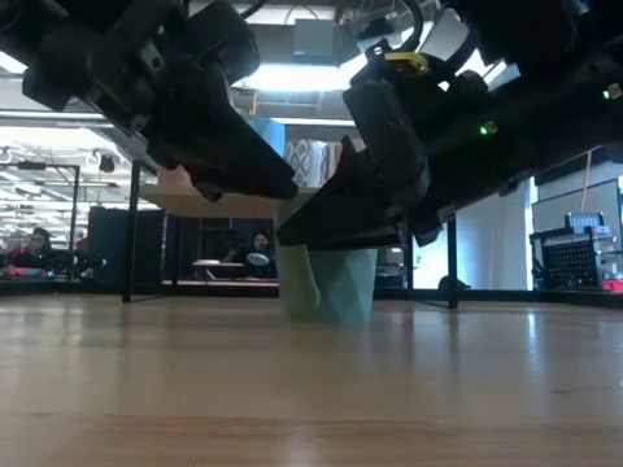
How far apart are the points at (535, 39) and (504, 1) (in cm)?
2.7
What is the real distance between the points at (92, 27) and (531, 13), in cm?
27.5
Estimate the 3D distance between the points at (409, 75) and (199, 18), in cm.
14.6
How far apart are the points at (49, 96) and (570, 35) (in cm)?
34.7
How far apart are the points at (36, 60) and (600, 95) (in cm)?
35.5
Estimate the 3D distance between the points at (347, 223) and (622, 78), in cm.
15.6
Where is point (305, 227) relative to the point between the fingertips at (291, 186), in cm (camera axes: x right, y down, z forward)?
0.9, 2.7, -0.5
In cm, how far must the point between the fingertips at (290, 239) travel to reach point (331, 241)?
3.0
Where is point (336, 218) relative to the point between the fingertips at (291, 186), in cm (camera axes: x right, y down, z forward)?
2.7, 2.2, -1.7
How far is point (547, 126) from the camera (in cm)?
22.3
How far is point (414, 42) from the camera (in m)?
0.240
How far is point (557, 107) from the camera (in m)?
0.221
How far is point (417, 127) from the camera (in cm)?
24.6
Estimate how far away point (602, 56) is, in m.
0.217
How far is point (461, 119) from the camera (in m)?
0.240
